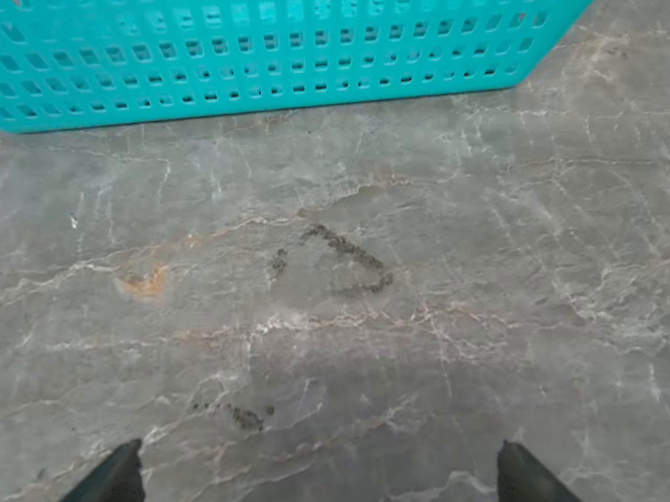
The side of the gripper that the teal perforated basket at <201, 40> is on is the left.
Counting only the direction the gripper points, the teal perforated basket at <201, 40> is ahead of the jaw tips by 11.6cm.
